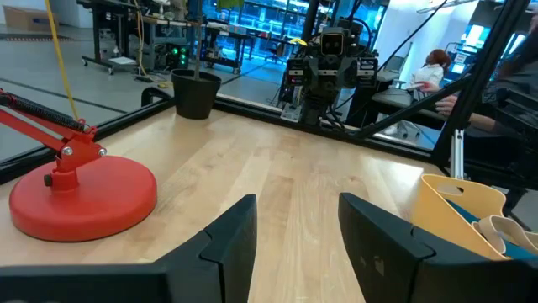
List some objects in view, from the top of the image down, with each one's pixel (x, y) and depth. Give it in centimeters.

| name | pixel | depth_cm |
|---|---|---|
| cardboard box | [30, 19] | 418.1 |
| black workbench | [211, 34] | 457.3 |
| black workbench | [255, 34] | 437.0 |
| black plant pot | [194, 99] | 62.8 |
| red desk lamp | [87, 194] | 30.4 |
| yellow bag | [431, 212] | 38.0 |

